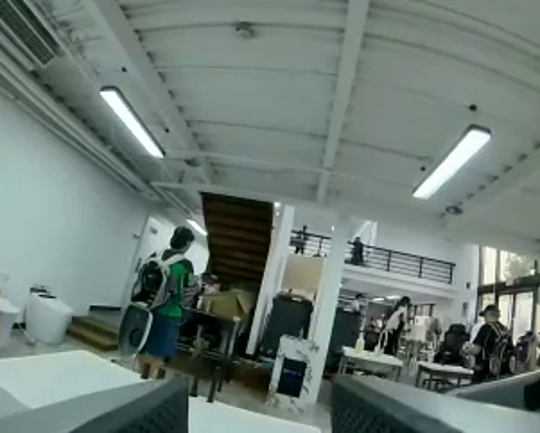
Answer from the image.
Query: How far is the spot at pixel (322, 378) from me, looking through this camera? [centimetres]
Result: 328.1 centimetres
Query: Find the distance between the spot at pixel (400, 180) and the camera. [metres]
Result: 3.182 metres
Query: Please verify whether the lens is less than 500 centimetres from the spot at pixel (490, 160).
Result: yes
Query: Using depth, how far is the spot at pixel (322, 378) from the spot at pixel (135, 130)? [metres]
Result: 3.841 metres
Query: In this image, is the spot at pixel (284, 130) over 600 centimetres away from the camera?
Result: no
